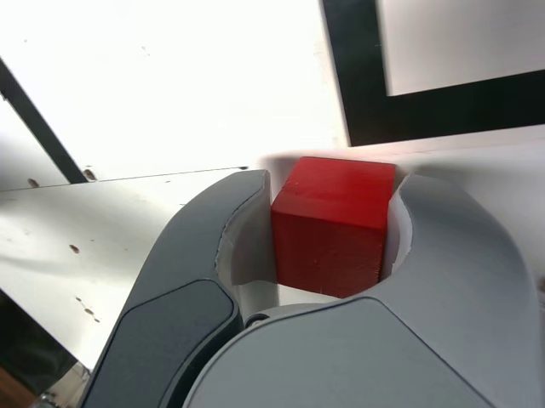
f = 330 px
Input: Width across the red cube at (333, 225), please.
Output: Maybe 3.9 cm.
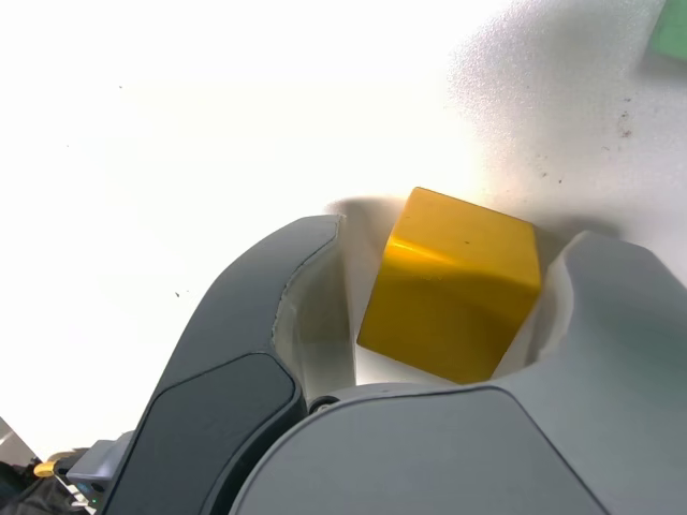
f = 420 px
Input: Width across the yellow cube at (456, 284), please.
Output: Maybe 3.9 cm.
